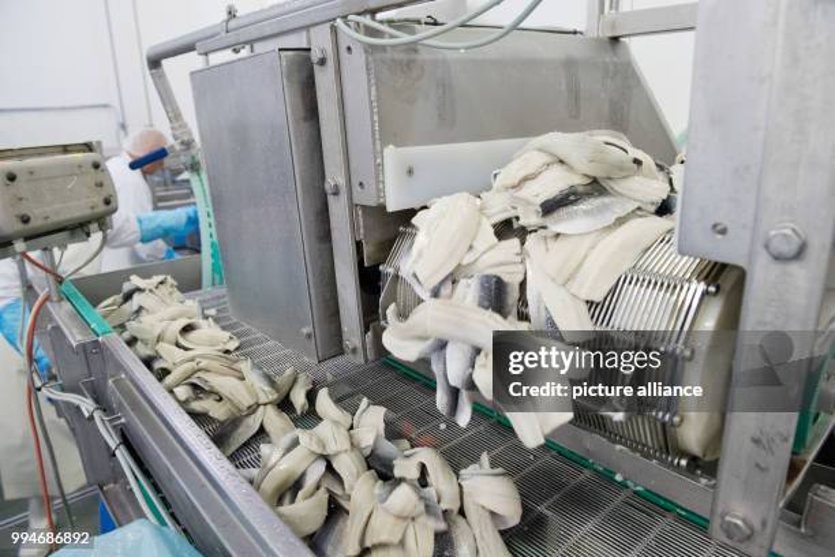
depth of the grey machine panel at (x=489, y=97)
Tell me briefly. 1254 mm.
how far away is the fish fillet on conveyor at (x=616, y=257) from the camera in this shot
Tell me briefly. Looks like 906 mm.
Estimate how far from the lens the herring fillet at (x=587, y=153) is. Tell me briefly. The depth is 992 mm.
Tell me how far into the scene the spot at (x=768, y=159) sits, measured from the camera. Tell me briefly. Around 633 mm.
is the blue glove at (x=167, y=223) nearer to camera compared to the spot at (x=760, y=397)
(Y/N) N
